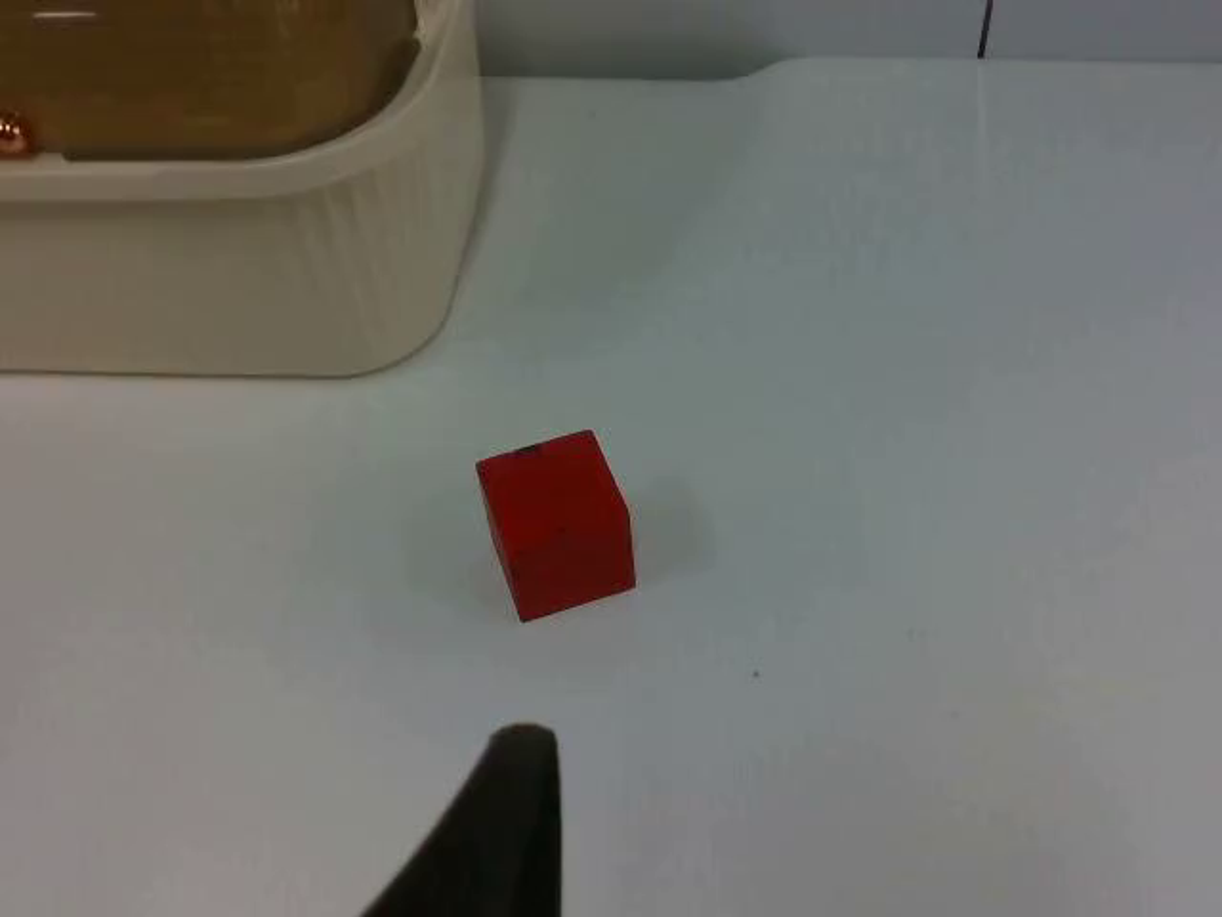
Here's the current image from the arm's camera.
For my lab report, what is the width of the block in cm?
5.0 cm
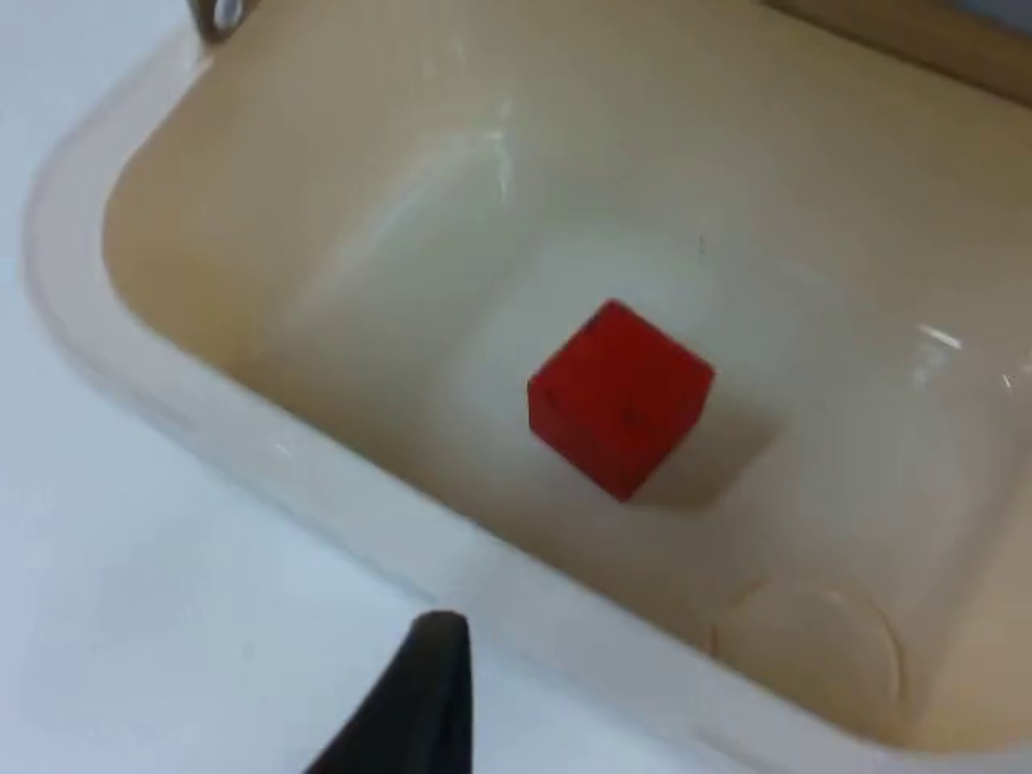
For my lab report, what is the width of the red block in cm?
5.9 cm
